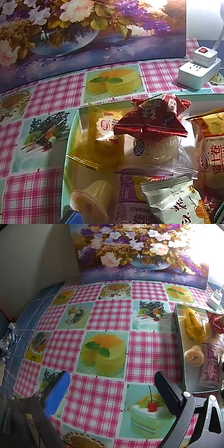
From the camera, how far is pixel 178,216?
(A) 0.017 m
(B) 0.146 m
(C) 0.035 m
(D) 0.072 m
B
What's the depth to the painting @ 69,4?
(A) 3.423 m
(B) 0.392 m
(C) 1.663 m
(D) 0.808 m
B
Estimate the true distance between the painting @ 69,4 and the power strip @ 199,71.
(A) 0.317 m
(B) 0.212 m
A
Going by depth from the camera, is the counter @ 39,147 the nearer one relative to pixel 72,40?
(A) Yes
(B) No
A
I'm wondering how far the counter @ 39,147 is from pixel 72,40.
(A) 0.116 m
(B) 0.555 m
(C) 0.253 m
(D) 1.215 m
C
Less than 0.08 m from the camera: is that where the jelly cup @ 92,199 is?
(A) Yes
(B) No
B
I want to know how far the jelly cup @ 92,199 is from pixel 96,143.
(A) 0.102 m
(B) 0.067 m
B
